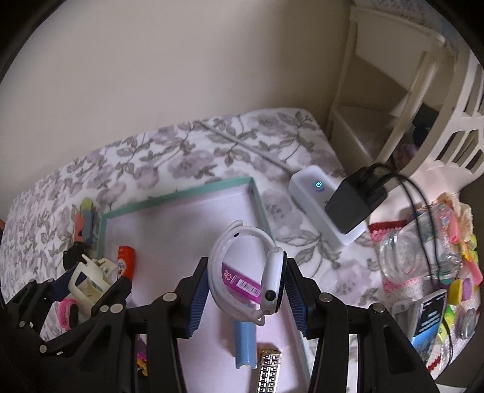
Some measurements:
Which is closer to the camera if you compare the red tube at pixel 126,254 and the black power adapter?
black power adapter

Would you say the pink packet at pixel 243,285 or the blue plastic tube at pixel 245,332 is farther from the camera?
pink packet

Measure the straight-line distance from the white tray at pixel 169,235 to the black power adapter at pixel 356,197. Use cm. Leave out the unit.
22.2

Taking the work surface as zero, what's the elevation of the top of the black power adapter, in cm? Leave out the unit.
10.1

